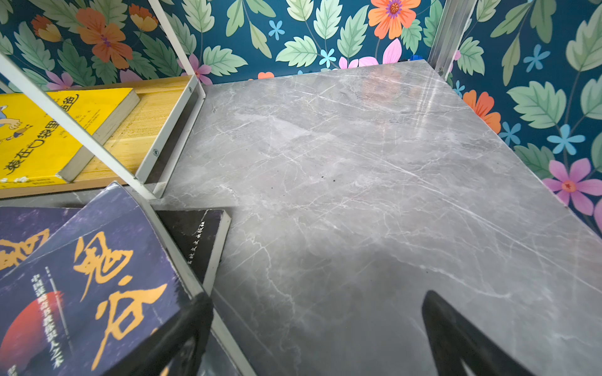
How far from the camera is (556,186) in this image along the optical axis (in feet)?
0.853

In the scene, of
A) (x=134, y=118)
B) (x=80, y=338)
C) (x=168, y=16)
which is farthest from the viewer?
(x=168, y=16)

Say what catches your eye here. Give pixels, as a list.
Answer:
- yellow book (42, 136)

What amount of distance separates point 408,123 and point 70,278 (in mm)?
349

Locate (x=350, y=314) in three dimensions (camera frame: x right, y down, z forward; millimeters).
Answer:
(26, 89, 152)

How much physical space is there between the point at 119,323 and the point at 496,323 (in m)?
0.245

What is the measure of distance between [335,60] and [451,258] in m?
0.375

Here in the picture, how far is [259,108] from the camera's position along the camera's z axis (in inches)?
12.88

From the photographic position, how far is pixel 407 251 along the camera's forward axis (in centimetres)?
18.0

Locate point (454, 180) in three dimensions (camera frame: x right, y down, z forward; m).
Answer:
(0.146, -0.001, 0.222)

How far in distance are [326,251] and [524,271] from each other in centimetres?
15.4

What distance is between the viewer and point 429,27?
388mm

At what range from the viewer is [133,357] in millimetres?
64

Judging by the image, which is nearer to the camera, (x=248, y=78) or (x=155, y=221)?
(x=155, y=221)

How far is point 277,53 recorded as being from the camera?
1.299 ft

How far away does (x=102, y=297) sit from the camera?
0.454ft

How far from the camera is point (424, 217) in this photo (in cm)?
19.8

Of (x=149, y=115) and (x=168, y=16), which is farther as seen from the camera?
(x=168, y=16)
